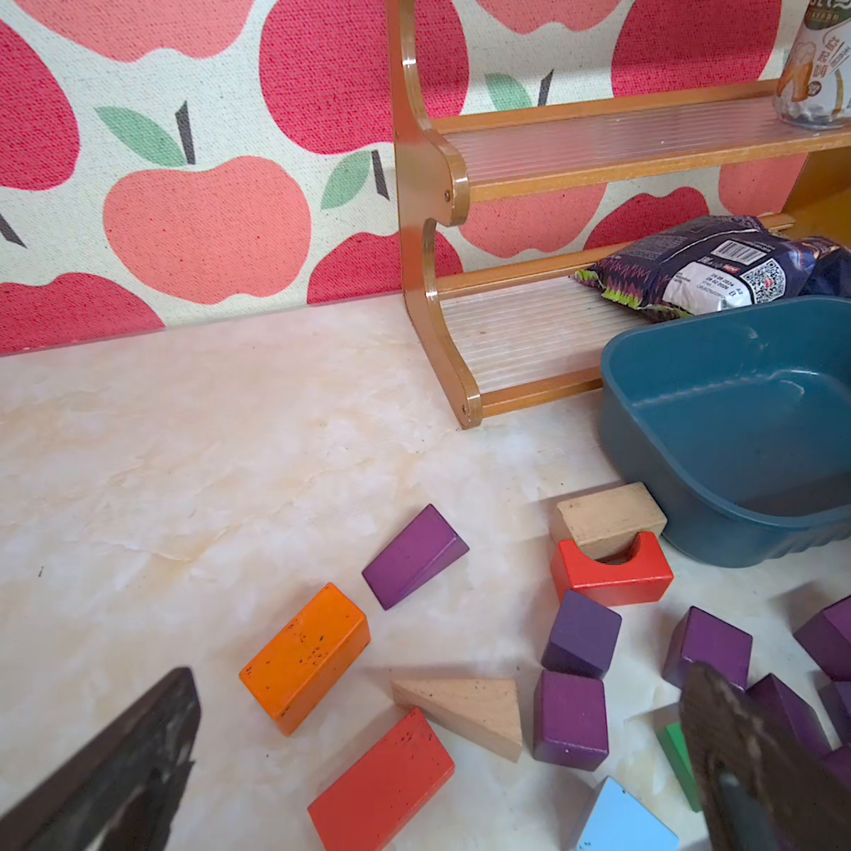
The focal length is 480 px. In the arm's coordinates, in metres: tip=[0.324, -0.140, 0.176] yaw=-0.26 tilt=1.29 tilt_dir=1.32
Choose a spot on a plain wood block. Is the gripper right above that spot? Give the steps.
Plain wood block: at (605, 518)
Spot straight below the gripper: (437, 833)
Gap right in the image: about 0.101 m
Gap up in the image: about 0.133 m
Image right, in the arm's axes = (cos(yaw), sin(yaw)) = (cos(-0.26), sin(-0.26)) = (0.966, -0.257)
Image up, in the arm's axes = (-sin(yaw), cos(yaw)) = (0.257, 0.966)
Move = gap right * image right + gap up * image up = 0.101 * (0.966, -0.257) + 0.133 * (0.257, 0.966) = (0.132, 0.103) m
Goal = tip + move = (0.324, -0.140) + (0.132, 0.103) = (0.456, -0.037) m
Length of the move = sqrt(0.132^2 + 0.103^2) = 0.167 m
Lined up (within 0.02 m)? 0.167 >= 0.02, so no
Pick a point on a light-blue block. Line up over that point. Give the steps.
Light-blue block: at (623, 817)
Spot straight below the gripper: (437, 833)
Gap right in the image: about 0.074 m
Gap up in the image: about 0.000 m
Image right, in the arm's axes = (cos(yaw), sin(yaw)) = (cos(-0.26), sin(-0.26)) = (0.966, -0.257)
Image up, in the arm's axes = (-sin(yaw), cos(yaw)) = (0.257, 0.966)
Move = gap right * image right + gap up * image up = 0.074 * (0.966, -0.257) + 0.000 * (0.257, 0.966) = (0.071, -0.019) m
Goal = tip + move = (0.324, -0.140) + (0.071, -0.019) = (0.395, -0.159) m
Length of the move = sqrt(0.071^2 + (-0.019)^2) = 0.073 m
Already lined up (within 0.02 m)? 0.073 >= 0.02, so no
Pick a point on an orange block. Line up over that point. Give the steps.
Orange block: at (321, 642)
Spot straight below the gripper: (437, 833)
Gap right in the image: about -0.057 m
Gap up in the image: about 0.066 m
Image right, in the arm's axes = (cos(yaw), sin(yaw)) = (cos(-0.26), sin(-0.26)) = (0.966, -0.257)
Image up, in the arm's axes = (-sin(yaw), cos(yaw)) = (0.257, 0.966)
Move = gap right * image right + gap up * image up = -0.057 * (0.966, -0.257) + 0.066 * (0.257, 0.966) = (-0.038, 0.078) m
Goal = tip + move = (0.324, -0.140) + (-0.038, 0.078) = (0.286, -0.062) m
Length of the move = sqrt((-0.038)^2 + 0.078^2) = 0.087 m
Already lined up (within 0.02 m)? 0.087 >= 0.02, so no
